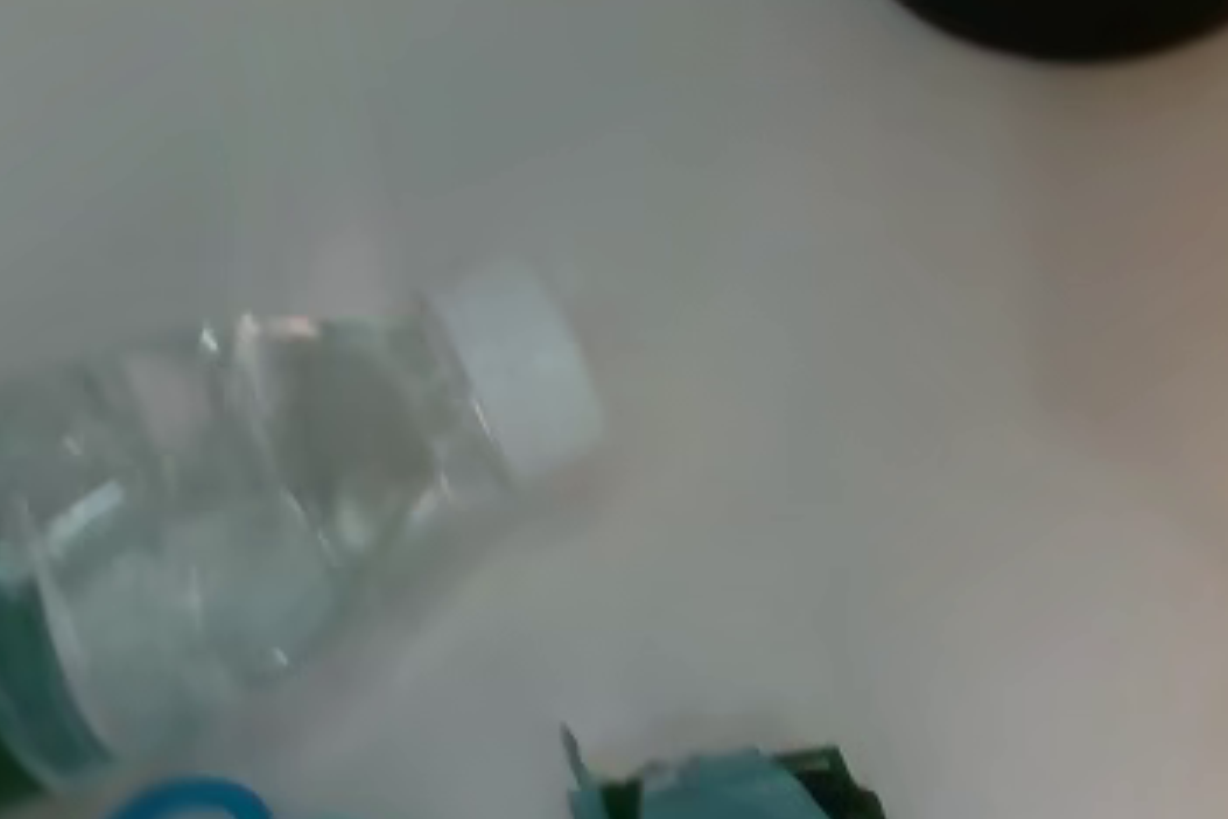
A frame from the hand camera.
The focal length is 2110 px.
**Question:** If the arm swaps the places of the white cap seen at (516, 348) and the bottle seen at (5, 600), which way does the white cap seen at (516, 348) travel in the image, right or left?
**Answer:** left

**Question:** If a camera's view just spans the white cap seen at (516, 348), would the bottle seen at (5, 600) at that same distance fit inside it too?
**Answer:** no

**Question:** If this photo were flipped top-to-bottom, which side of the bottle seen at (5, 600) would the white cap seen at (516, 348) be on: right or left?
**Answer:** right

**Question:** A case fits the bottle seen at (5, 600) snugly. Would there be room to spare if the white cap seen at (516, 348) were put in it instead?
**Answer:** yes

